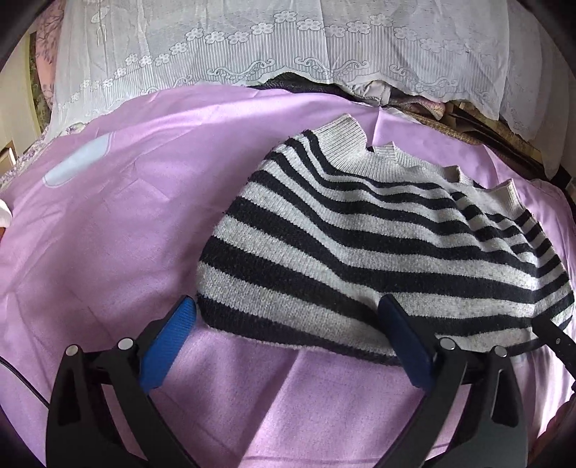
Find the distance between the folded grey-and-black striped knit sweater seen at (378, 248) and the camera. Tell me briefly.
About 14 cm from the camera.
Where along the depth axis is the spot at pixel (202, 354), counting from the camera? Answer in a sentence.
That's 10 cm.
What's the length of the vector from the folded grey-and-black striped knit sweater seen at (378, 248) to the lilac bedsheet seen at (126, 223)? Tell me briefly.
roughly 20 cm
Work out how far the lilac bedsheet seen at (126, 223) is from the camera's viewpoint. Answer in a sentence.
Its depth is about 15 cm.
How far apart, point to point, are the spot at pixel (458, 121) and the spot at pixel (202, 354)? Answer in a sentence.
It's about 67 cm.
